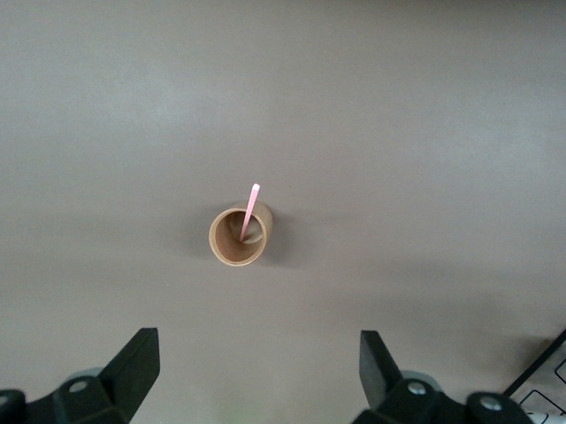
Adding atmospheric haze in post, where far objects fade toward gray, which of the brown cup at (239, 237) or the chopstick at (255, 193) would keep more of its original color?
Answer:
the chopstick
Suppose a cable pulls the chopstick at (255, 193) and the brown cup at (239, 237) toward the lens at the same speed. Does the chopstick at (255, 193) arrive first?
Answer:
yes
